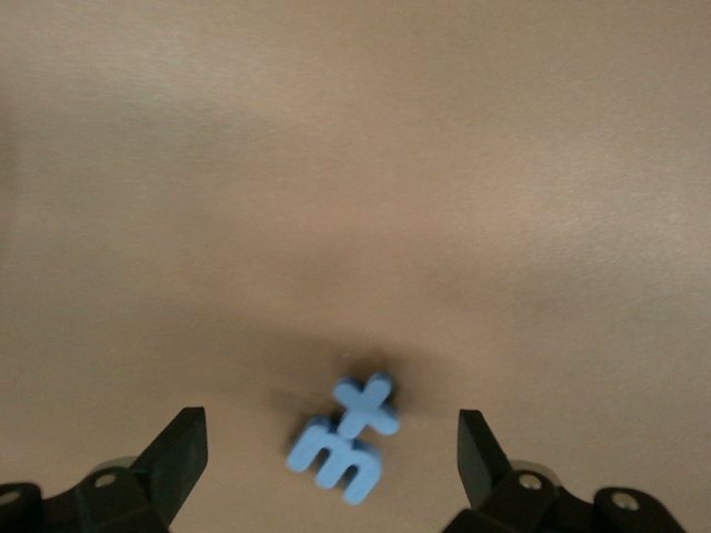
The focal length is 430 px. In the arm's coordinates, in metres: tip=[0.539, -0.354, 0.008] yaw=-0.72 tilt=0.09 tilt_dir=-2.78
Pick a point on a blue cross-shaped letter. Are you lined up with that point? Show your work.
Blue cross-shaped letter: pixel (363, 402)
Spot straight below the gripper: (334, 420)
Gap right in the picture ~ 0.013 m
Gap up in the picture ~ 0.010 m
Picture right, in the arm's axes = (cos(yaw), sin(yaw)) = (cos(-0.72), sin(-0.72)) = (0.752, -0.659)
Picture up, in the arm's axes = (-sin(yaw), cos(yaw)) = (0.659, 0.752)
Move = gap right * picture right + gap up * picture up = 0.013 * (0.752, -0.659) + 0.010 * (0.659, 0.752) = (0.016, -0.001) m
New position = tip + move = (0.539, -0.354) + (0.016, -0.001) = (0.555, -0.355) m
Length of the move = sqrt(0.016**2 + (-0.001)**2) = 0.016 m
Lined up (within 0.02 m)? 0.016 < 0.02, so yes
